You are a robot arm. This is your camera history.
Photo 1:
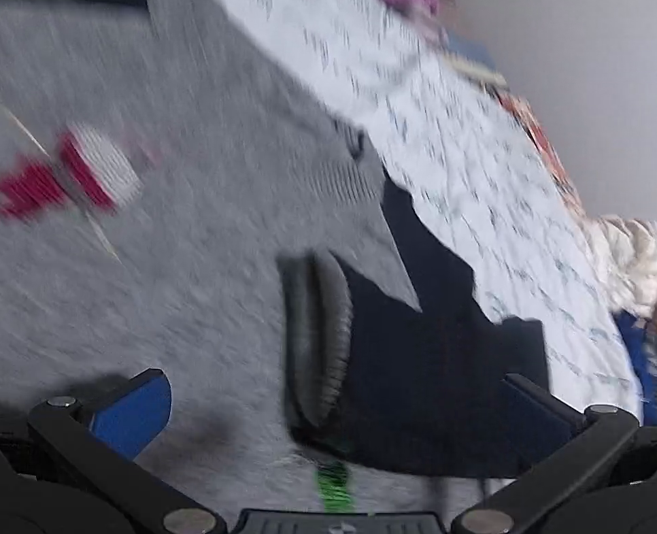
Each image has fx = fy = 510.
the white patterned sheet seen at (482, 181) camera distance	54.7 centimetres
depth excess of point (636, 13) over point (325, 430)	132.6 centimetres
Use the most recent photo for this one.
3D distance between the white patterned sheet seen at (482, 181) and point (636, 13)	167.1 centimetres
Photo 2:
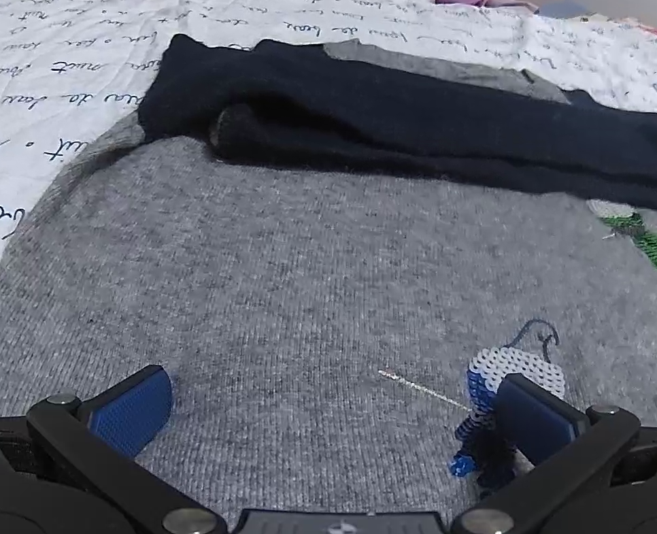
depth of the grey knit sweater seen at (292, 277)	17.7 centimetres
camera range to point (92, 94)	29.0 centimetres
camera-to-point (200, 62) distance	30.8 centimetres
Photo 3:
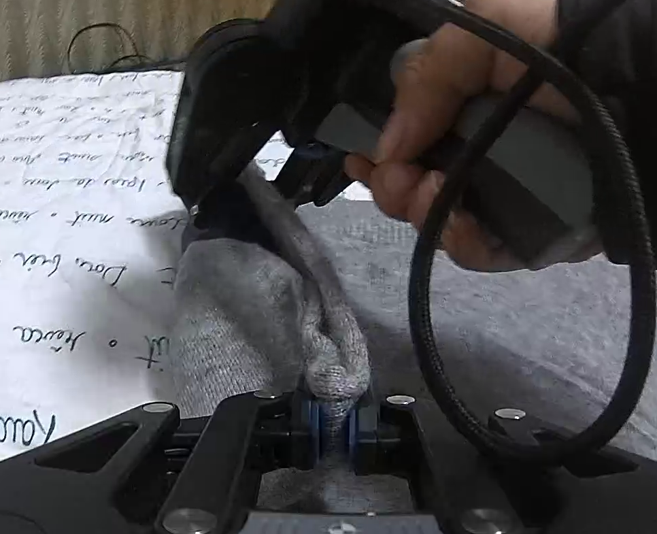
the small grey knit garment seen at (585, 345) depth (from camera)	23.6 centimetres
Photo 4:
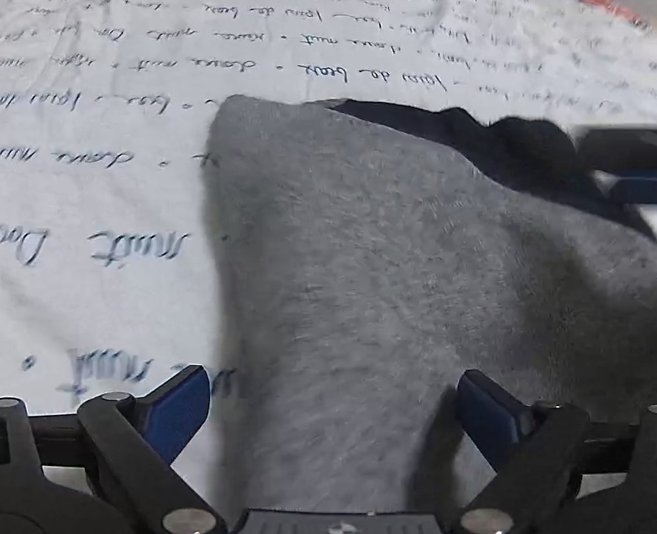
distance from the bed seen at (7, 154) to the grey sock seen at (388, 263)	21.3 centimetres
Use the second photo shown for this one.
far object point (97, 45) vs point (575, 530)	Point (97, 45)
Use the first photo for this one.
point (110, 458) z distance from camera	7.5 centimetres
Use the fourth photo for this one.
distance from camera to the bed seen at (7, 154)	23.3 centimetres
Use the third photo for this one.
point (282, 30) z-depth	17.8 centimetres
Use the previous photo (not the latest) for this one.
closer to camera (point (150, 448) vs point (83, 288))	Point (150, 448)
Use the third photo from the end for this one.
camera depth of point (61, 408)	8.9 centimetres
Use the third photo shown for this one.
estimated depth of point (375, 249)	32.4 centimetres
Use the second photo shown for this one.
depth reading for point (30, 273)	15.9 centimetres
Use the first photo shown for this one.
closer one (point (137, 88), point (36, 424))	Point (36, 424)
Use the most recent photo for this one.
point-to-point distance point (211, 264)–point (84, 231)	6.1 centimetres
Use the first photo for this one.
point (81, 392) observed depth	13.9 centimetres
